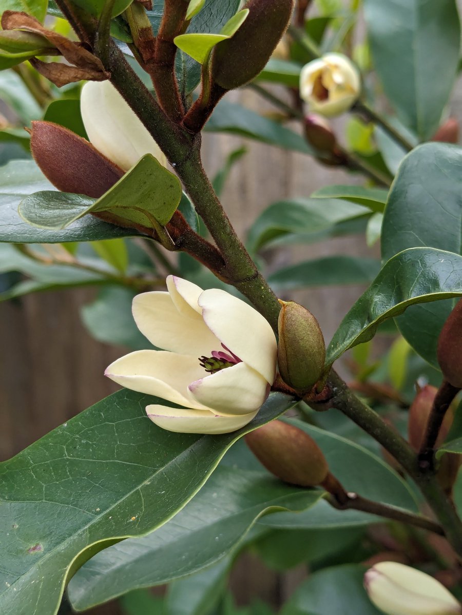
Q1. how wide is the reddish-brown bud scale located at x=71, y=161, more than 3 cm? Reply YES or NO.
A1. NO.

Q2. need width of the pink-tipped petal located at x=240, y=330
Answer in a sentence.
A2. The physical width of the pink-tipped petal located at x=240, y=330 comes out to 1.1 cm.

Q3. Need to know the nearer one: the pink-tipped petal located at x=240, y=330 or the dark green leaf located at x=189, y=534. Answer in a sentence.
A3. Looking at the pink-tipped petal located at x=240, y=330 and the dark green leaf located at x=189, y=534, what sits nearer the lens is the pink-tipped petal.

